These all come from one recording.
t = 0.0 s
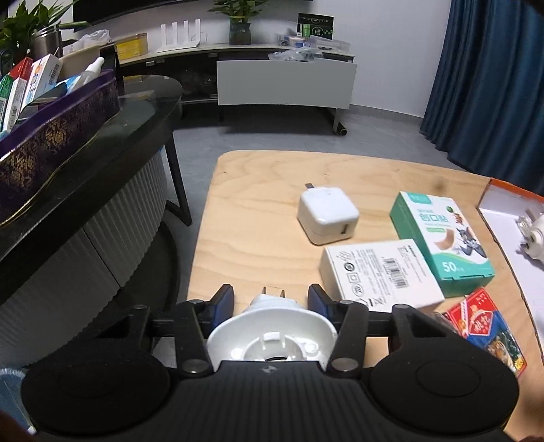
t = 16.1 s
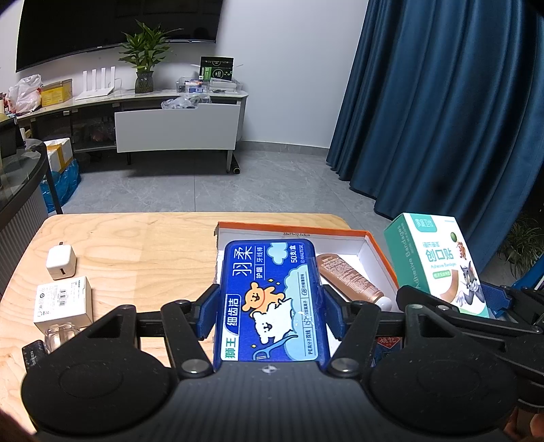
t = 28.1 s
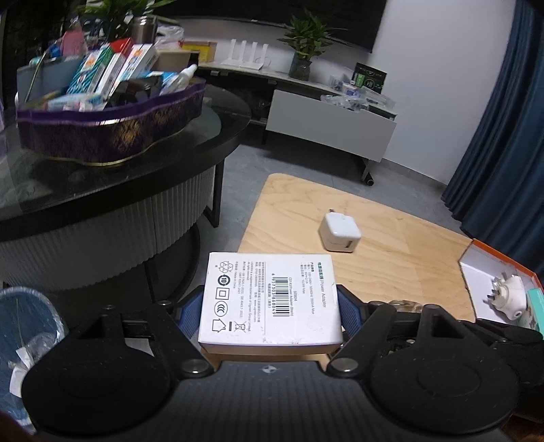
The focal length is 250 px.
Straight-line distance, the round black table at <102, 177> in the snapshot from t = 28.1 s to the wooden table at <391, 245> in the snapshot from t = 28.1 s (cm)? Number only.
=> 36.3
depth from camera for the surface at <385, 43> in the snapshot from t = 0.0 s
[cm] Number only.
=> 113.3
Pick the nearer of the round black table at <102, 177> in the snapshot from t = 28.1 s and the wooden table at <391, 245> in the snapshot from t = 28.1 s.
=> round black table
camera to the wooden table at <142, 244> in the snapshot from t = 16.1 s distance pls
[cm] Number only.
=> 34.2
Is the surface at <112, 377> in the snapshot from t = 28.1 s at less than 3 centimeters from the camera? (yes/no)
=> No
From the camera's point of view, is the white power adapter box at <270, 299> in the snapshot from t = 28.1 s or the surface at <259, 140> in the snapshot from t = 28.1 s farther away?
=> surface at <259, 140> in the snapshot from t = 28.1 s
